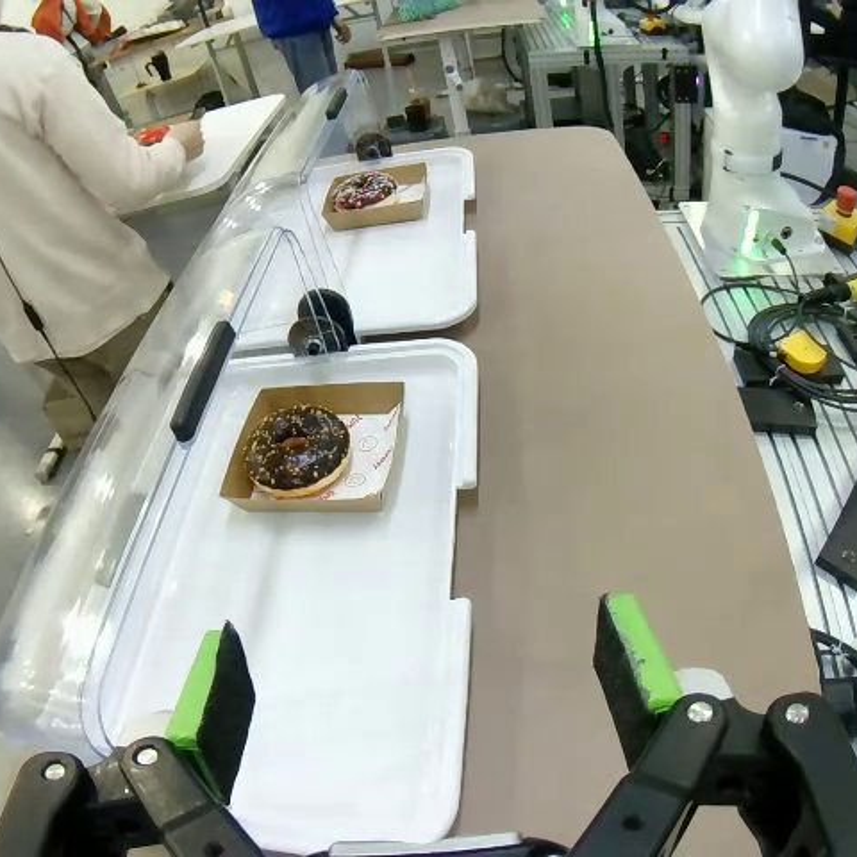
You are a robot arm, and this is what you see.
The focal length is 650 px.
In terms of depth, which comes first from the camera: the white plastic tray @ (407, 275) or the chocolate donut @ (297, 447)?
Closer: the chocolate donut

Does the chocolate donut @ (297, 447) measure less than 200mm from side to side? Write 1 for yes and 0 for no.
1

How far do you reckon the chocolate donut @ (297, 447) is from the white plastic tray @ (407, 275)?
Roughly 290mm in a straight line.

